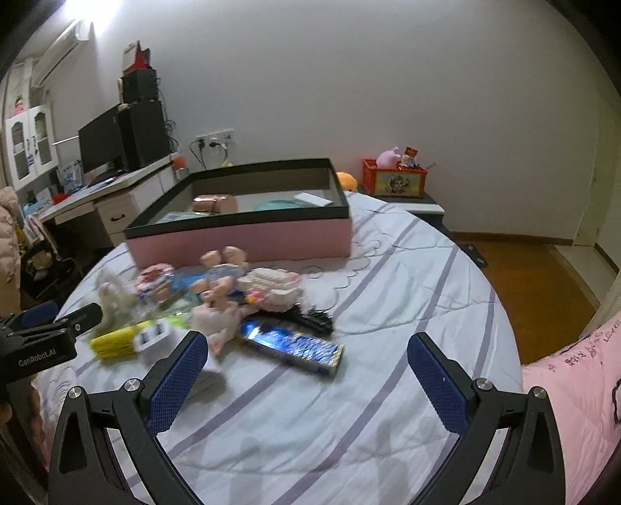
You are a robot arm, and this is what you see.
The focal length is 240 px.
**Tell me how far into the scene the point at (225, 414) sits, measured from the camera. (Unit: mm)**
About 125 millimeters.

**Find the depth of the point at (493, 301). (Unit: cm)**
About 18.1 centimeters.

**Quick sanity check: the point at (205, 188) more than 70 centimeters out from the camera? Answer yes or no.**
No.

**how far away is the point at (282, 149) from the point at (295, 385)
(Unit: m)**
About 1.320 meters.

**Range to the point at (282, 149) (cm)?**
About 123.4 centimeters.

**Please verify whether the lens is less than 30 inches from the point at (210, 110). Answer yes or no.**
No.

